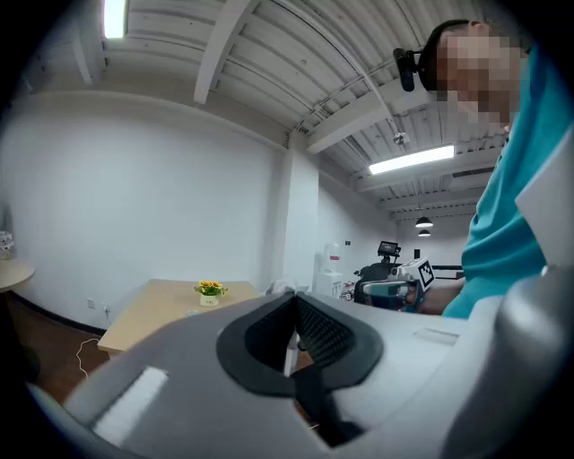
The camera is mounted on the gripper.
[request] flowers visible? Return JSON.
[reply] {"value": true}
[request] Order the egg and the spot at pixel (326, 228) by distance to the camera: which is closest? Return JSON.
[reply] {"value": null}
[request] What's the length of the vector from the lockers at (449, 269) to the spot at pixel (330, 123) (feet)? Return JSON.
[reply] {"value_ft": null}
